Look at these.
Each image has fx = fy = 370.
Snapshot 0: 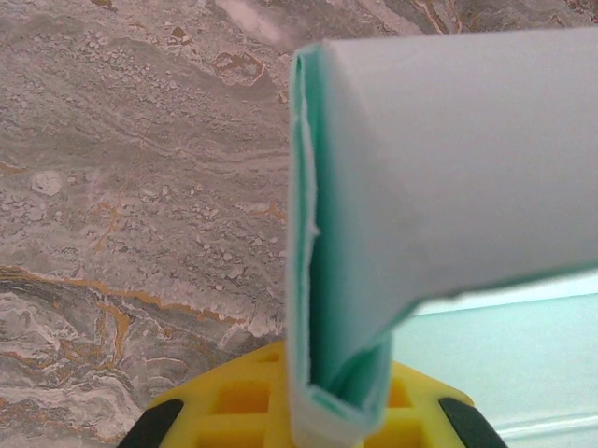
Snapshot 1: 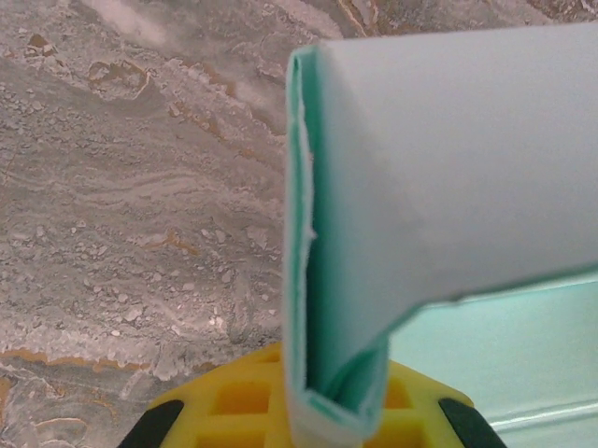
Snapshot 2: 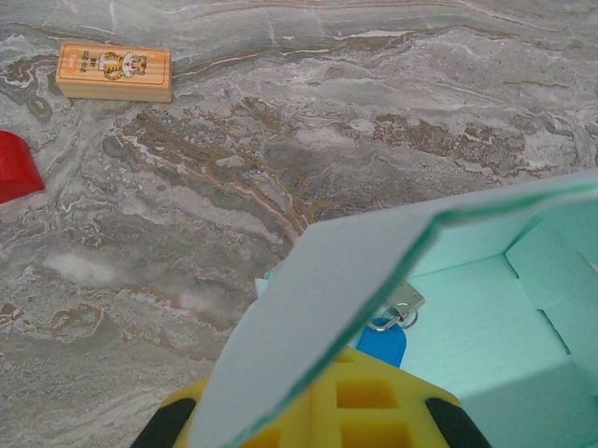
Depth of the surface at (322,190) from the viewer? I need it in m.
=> 0.224
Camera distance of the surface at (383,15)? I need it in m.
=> 0.298
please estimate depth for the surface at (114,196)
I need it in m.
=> 0.197
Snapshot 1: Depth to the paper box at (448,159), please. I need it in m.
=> 0.055
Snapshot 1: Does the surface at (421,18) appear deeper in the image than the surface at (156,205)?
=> yes
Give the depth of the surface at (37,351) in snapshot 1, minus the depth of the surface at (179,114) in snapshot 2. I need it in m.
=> -0.092
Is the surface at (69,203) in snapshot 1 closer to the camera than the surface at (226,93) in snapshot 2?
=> yes
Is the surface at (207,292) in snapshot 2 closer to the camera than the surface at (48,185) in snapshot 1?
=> no
